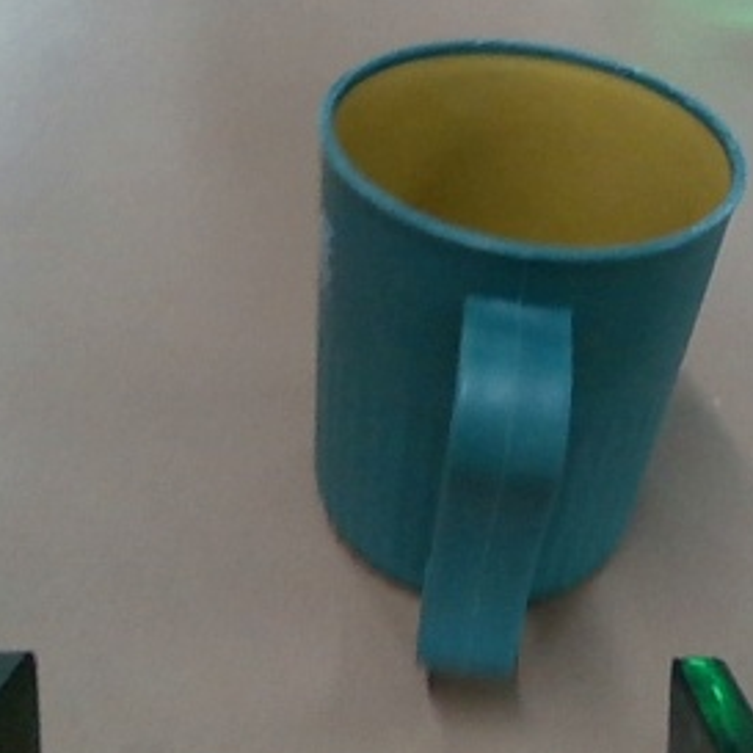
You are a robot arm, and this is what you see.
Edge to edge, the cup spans 6.9 centimeters.
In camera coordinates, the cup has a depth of 24.0 centimeters.
